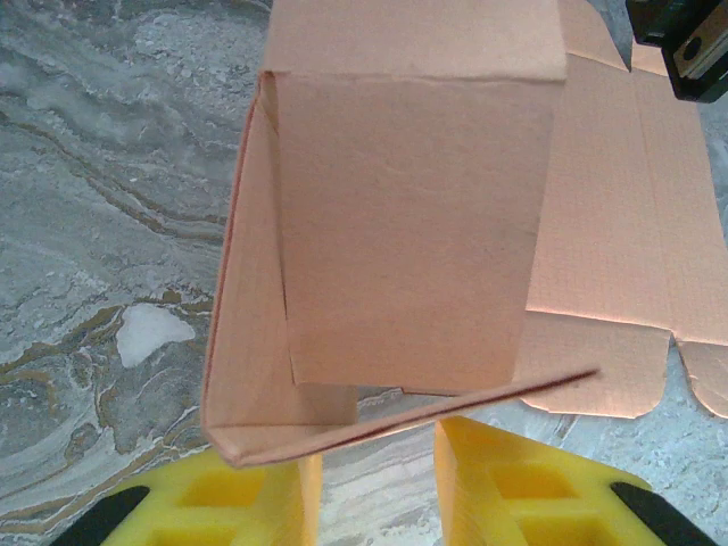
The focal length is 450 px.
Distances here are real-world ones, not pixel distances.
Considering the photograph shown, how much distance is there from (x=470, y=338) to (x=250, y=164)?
4.3cm

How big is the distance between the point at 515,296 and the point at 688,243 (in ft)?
0.646

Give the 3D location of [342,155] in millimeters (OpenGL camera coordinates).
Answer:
(-4, 16, -61)

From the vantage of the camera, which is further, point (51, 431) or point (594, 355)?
point (594, 355)

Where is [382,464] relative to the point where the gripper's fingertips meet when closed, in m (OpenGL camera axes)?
(0.003, -0.025, -0.047)

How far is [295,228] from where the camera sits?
0.066 meters

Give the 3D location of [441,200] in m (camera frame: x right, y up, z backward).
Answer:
(0.010, 0.010, -0.063)

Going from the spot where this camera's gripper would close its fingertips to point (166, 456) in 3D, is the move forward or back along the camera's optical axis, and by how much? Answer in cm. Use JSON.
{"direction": "forward", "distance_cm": 3.2}

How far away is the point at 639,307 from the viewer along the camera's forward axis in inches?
7.52

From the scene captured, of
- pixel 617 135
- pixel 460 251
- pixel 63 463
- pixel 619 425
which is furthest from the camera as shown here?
pixel 617 135

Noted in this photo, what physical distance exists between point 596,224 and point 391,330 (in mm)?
166

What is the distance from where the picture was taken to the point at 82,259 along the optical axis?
0.451 ft

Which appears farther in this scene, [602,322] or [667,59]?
[602,322]

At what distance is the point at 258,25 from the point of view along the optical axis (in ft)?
0.626

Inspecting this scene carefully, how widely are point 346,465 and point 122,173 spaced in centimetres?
12.2

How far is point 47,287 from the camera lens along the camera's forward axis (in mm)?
132

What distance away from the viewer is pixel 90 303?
5.26 inches

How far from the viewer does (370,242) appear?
6.6 cm

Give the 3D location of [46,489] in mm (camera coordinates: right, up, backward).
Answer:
(-84, -56, -115)

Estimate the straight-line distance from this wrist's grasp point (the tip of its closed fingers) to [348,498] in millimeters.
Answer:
53

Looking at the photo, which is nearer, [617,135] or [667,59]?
[667,59]

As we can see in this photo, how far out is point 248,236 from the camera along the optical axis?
0.203ft

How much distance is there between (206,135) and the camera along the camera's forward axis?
0.540 ft

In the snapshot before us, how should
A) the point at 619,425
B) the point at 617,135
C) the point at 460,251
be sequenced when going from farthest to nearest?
the point at 617,135, the point at 619,425, the point at 460,251

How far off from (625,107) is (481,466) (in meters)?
0.226

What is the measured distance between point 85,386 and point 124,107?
0.098m

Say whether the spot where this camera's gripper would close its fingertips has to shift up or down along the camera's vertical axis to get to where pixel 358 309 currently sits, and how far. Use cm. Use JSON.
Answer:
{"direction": "up", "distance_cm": 2.9}
